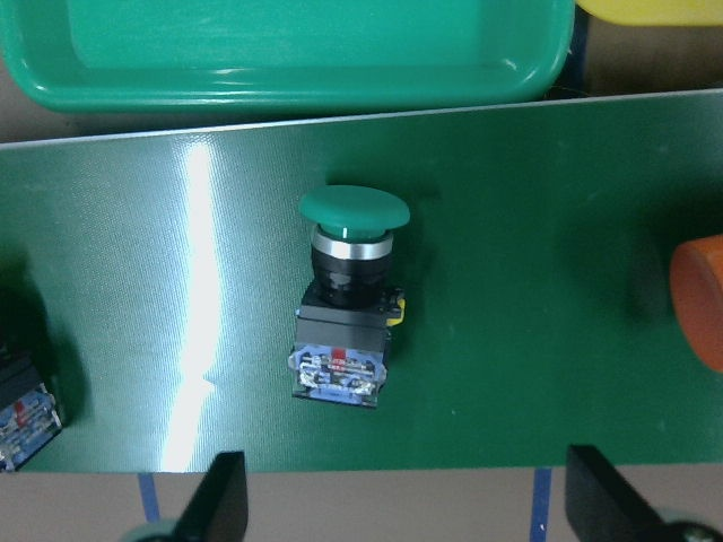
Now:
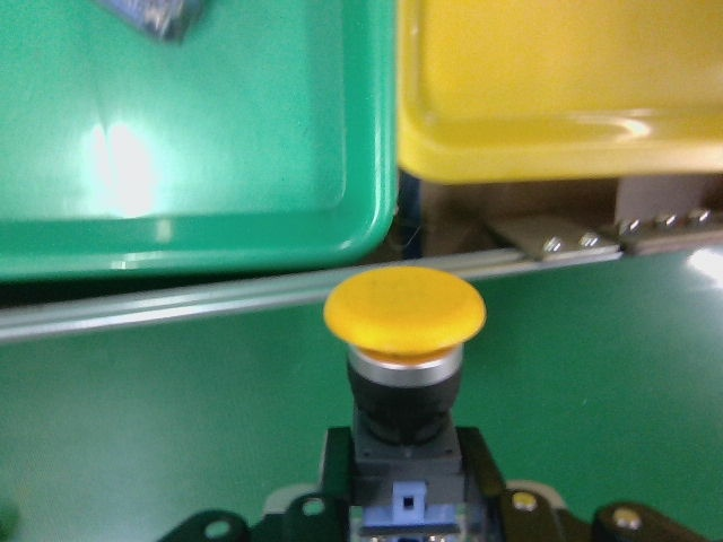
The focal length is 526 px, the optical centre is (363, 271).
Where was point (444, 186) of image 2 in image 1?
[614, 49]
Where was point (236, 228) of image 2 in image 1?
[398, 74]
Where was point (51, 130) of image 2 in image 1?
out of view
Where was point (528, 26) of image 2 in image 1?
out of view
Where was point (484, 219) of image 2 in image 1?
[654, 88]
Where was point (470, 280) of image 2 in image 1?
[664, 98]
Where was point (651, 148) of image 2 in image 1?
out of view
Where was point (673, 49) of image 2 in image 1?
out of view
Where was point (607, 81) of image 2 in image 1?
out of view
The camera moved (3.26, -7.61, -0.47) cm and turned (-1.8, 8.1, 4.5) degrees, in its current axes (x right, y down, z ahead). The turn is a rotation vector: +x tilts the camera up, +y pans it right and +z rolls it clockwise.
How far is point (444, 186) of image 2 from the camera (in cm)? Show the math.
Same point in image 1: (614, 49)
Lens distortion: small
Without the rotation = (614, 49) rotated by (1.8, -8.1, -4.5) degrees = (513, 26)
Shift in y = 26 - 186 = -160 px
Pixels from centre = 26 - 271 = -245 px
Depth = (focal length · move down - pixels from centre · move ahead) / shift = (526 · (-7.61) - (-245) · (-0.47)) / (-160) = (-4002.86 - 115.15) / (-160) = -4118.01 / (-160) = 25.7 cm
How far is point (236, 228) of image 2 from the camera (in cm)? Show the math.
Same point in image 1: (398, 74)
Lens distortion: small
Without the rotation = (398, 74) rotated by (1.8, -8.1, -4.5) degrees = (307, 55)
Shift in y = 55 - 228 = -173 px
Pixels from centre = 55 - 271 = -216 px
Depth = (focal length · move down - pixels from centre · move ahead) / shift = (526 · (-7.61) - (-216) · (-0.47)) / (-173) = (-4002.86 - 101.52) / (-173) = -4104.38 / (-173) = 23.7 cm
